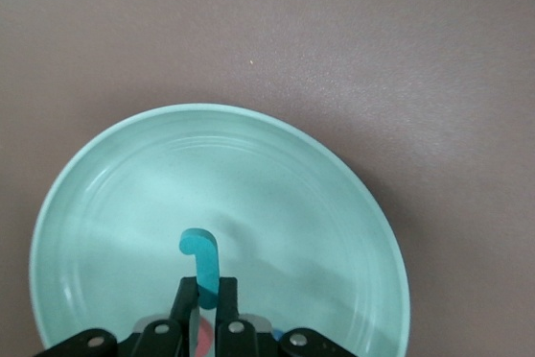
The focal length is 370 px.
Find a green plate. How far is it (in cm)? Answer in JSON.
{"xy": [306, 238], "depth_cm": 19.0}
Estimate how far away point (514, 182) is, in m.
0.173
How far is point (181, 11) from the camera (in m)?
0.194
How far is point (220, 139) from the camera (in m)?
0.187
